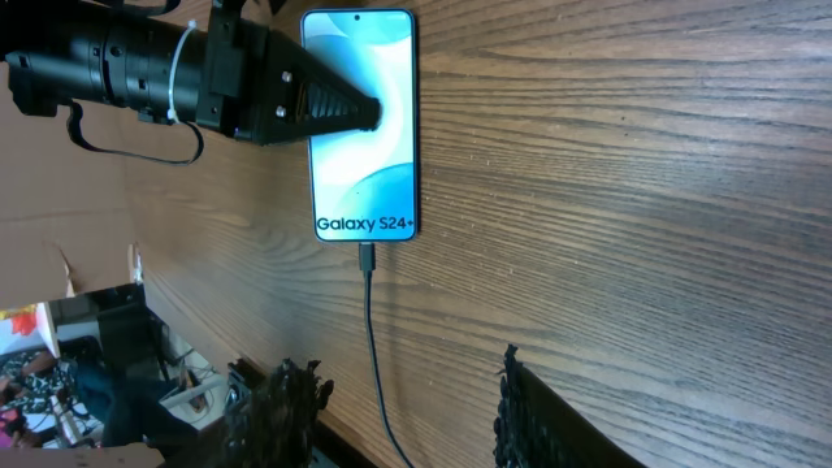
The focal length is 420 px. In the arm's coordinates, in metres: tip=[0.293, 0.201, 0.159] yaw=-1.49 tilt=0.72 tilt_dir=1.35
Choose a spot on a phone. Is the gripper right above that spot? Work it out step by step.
Phone: at (359, 39)
Where the gripper would land: (622, 243)
Gap right in the image ≈ -0.170 m
Gap up in the image ≈ 0.117 m
Image right, in the arm's axes = (cos(yaw), sin(yaw)) = (cos(-1.49), sin(-1.49)) = (0.081, -0.997)
Image up, in the arm's axes = (-sin(yaw), cos(yaw)) = (0.997, 0.081)
Move = gap right * image right + gap up * image up = -0.170 * (0.081, -0.997) + 0.117 * (0.997, 0.081) = (0.103, 0.179) m
Target = tip + move = (0.293, 0.201) + (0.103, 0.179) = (0.396, 0.380) m
Length of the move = sqrt(0.103^2 + 0.179^2) = 0.207 m
Lined up (within 0.02 m)? 0.207 >= 0.02, so no
